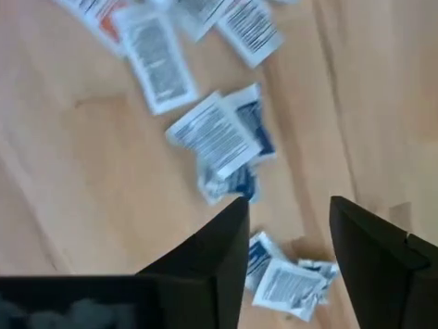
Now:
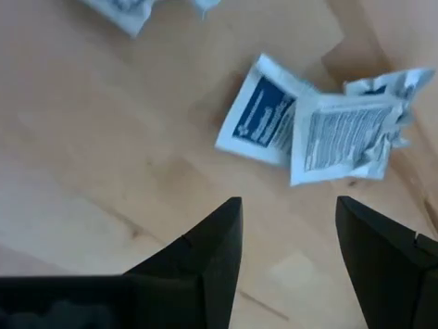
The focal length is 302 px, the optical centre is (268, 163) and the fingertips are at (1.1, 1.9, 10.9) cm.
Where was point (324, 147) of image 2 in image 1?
[277, 289]
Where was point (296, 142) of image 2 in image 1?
[263, 280]
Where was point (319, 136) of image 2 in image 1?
[277, 282]
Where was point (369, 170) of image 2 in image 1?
[301, 313]
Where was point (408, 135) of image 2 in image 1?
[329, 298]
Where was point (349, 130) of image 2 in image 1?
[294, 284]
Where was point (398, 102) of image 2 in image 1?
[325, 279]
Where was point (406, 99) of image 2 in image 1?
[329, 279]
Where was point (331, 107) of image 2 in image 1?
[288, 268]
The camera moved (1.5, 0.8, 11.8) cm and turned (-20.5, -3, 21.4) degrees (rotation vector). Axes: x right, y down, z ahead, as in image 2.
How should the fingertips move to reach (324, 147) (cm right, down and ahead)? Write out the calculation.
In image 1: (277, 289)
Lens distortion: small
Without the rotation = (277, 289) rotated by (20.5, 3, -21.4) degrees = (315, 163)
Disparity in y = 163 - 147 = 16 px
Pixels from centre = 163 - 163 = 0 px
Depth = (focal length * move down - pixels from centre * move ahead) / disparity = (302 * 0.8 - 0 * 11.8) / 16 = (241.6 - 0) / 16 = 241.6 / 16 = 15.1 cm
Right of the camera = (x - centre x) * depth / focal length = (324 - 268) * 15.1 / 302 = 2.8 cm
Down from the camera = (y - centre y) * depth / focal length = (147 - 163) * 15.1 / 302 = -0.8 cm
From the fingertips = (right, down, depth) - fingertips = (2.8, -0.8, 15.1) - (1.1, 1.9, 10.9) = (1.7, -2.7, 4.2) cm
Between the fingers? no
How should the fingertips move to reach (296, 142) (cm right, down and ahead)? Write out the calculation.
In image 1: (263, 280)
Lens distortion: small, but the shift is too small to rely on once the turn is undone
Depth ≈ 13.8 cm
Right of the camera = (x - centre x) * depth / focal length = (296 - 268) * 13.8 / 302 = 1.3 cm
Down from the camera = (y - centre y) * depth / focal length = (142 - 163) * 13.8 / 302 = -1.0 cm
From the fingertips = (right, down, depth) - fingertips = (1.3, -1.0, 13.8) - (1.1, 1.9, 10.9) = (0.2, -2.9, 2.9) cm
Between the fingers? no
